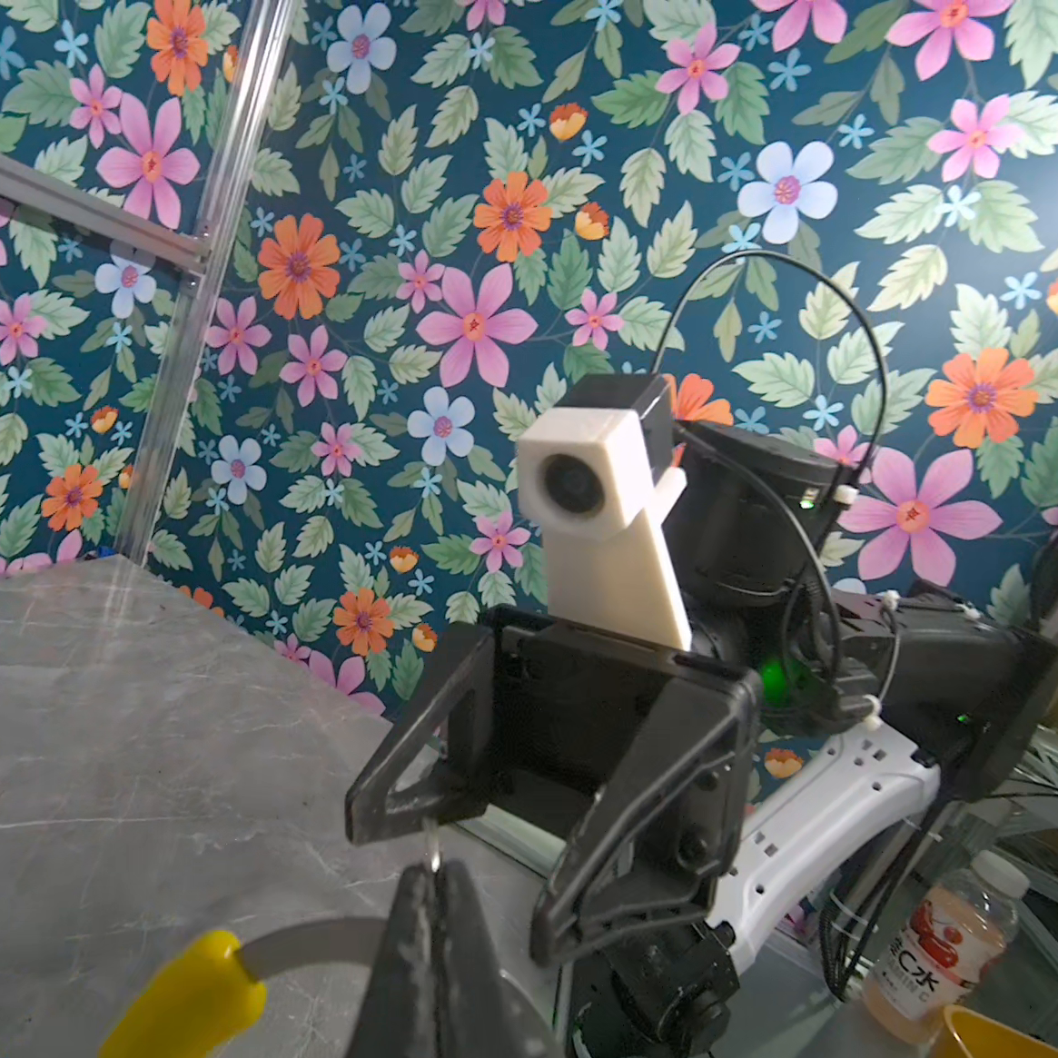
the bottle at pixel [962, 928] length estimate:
199 mm
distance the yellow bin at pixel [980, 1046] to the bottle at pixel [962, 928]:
108 mm
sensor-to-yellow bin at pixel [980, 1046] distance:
590 mm
